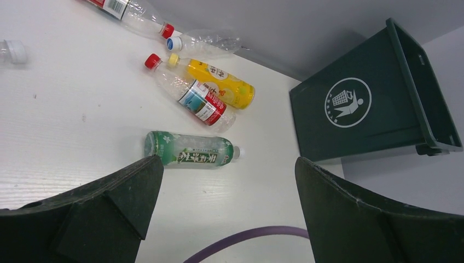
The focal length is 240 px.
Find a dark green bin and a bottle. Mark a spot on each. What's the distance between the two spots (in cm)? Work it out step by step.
Dark green bin: at (369, 107), depth ≈ 57.3 cm
Bottle: at (184, 87), depth ≈ 49.9 cm
Difference across the image ≈ 43.4 cm
Depth difference = 57.3 − 49.9 = 7.4 cm
Distance = √(difference across the image² + depth difference²) = √(43.4² + 7.4²) = 44.0 cm
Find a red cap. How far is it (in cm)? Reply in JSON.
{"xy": [154, 59], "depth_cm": 48.3}
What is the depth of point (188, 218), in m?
0.47
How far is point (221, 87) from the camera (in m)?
0.56
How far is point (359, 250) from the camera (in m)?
0.07
